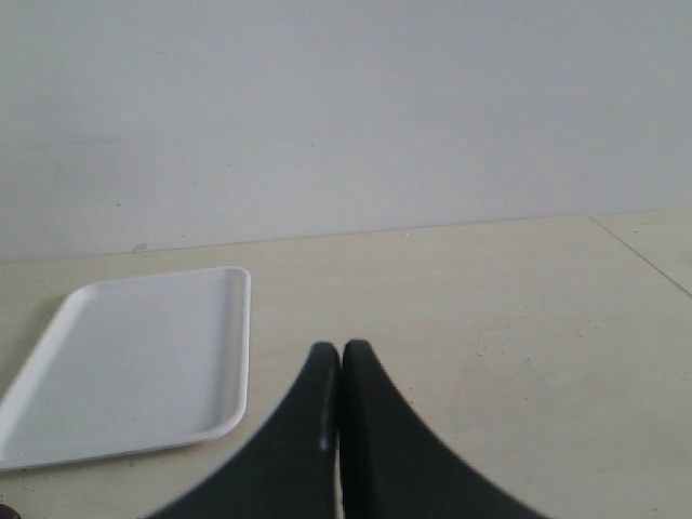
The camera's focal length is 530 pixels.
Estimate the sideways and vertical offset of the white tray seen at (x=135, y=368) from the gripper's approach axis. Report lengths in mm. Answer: 178 millimetres to the left, 199 millimetres down
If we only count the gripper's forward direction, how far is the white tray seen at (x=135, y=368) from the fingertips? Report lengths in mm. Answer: 299 millimetres
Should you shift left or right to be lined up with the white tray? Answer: Left
